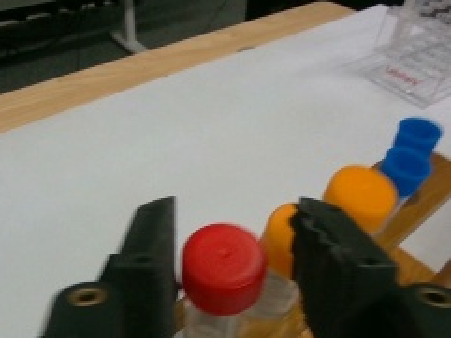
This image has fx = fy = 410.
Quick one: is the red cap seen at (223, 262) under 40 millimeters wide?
Yes.
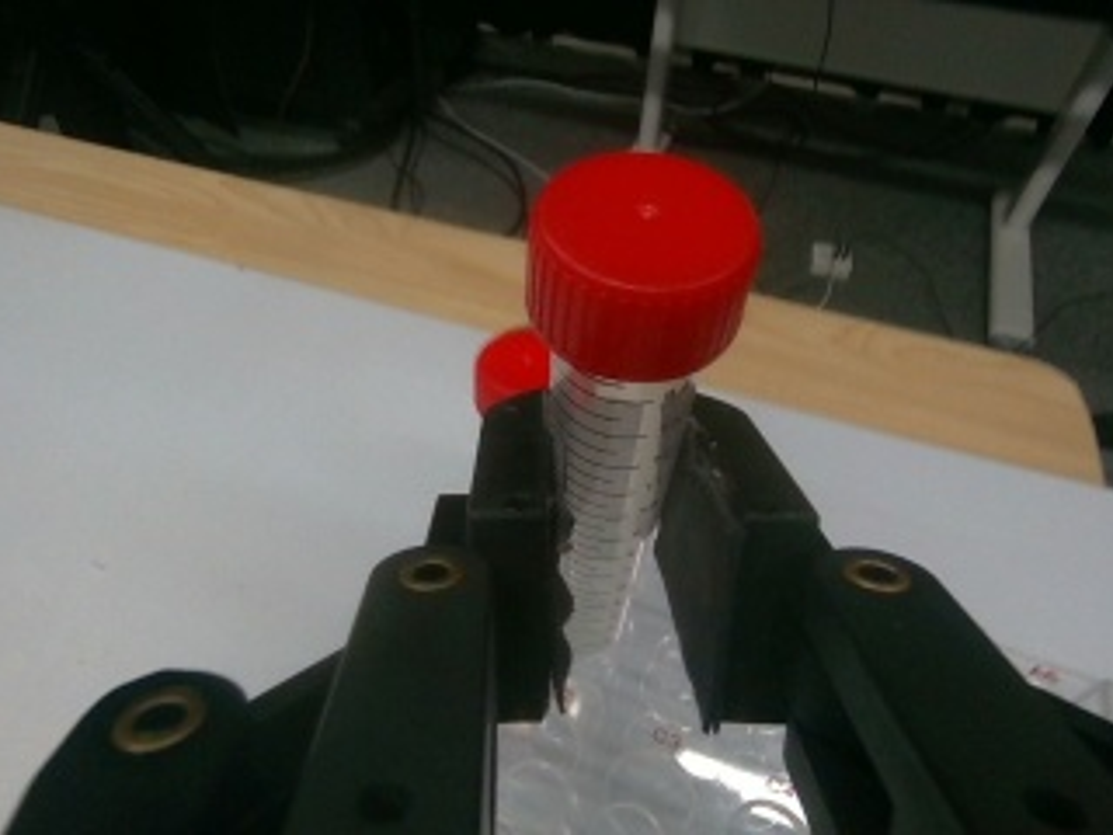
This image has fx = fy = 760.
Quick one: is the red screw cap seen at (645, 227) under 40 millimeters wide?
Yes.
